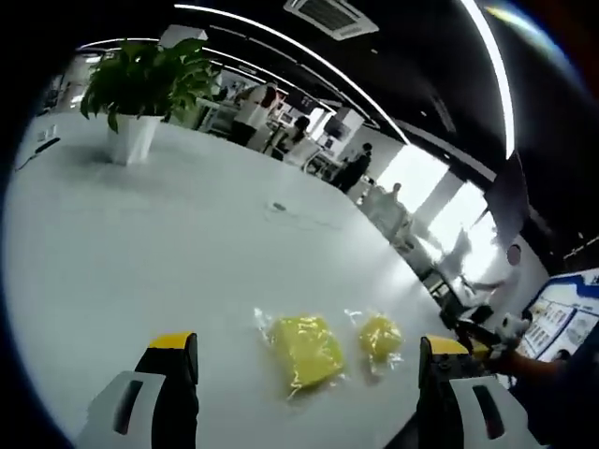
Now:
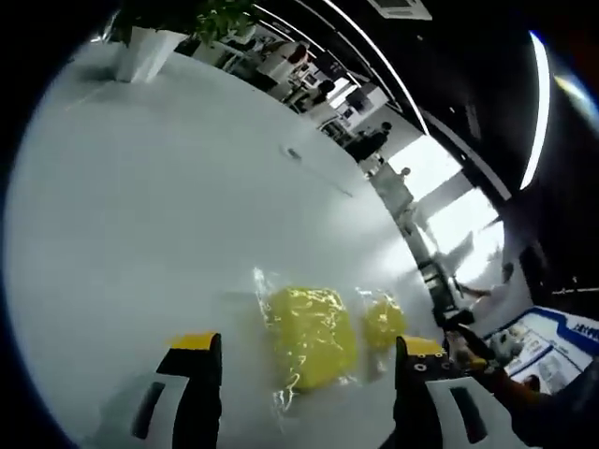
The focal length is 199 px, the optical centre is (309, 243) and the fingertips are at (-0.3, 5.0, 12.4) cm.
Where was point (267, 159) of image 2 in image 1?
[255, 218]
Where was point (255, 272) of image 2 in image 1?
[255, 311]
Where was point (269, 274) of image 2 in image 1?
[265, 310]
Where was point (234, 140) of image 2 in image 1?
[226, 207]
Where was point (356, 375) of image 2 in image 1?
[354, 381]
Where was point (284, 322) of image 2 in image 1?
[280, 343]
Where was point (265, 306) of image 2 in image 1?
[267, 336]
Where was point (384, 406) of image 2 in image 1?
[388, 405]
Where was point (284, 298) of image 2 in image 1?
[278, 327]
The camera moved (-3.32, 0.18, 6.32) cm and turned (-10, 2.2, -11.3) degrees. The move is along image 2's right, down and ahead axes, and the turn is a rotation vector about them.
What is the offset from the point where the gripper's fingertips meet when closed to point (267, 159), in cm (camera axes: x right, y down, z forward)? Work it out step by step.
Same point in image 1: (255, 218)
Lens distortion: too large to triangulate
Estimated depth ~ 29.2 cm
Right of the camera ~ -6.7 cm
Down from the camera ~ -13.4 cm
Offset = (right, down, depth) - fingertips = (-6.7, -13.4, 29.2) - (-0.3, 5.0, 12.4) = (-6.4, -18.4, 16.8) cm
Is that point where the fingertips would close? no
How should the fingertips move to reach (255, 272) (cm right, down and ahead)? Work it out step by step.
Same point in image 1: (255, 311)
Lens distortion: too large to triangulate
Estimated depth ~ 17.0 cm
Right of the camera ~ -4.8 cm
Down from the camera ~ 2.6 cm
Offset = (right, down, depth) - fingertips = (-4.8, 2.6, 17.0) - (-0.3, 5.0, 12.4) = (-4.5, -2.4, 4.6) cm
Is that point where the fingertips would close? no
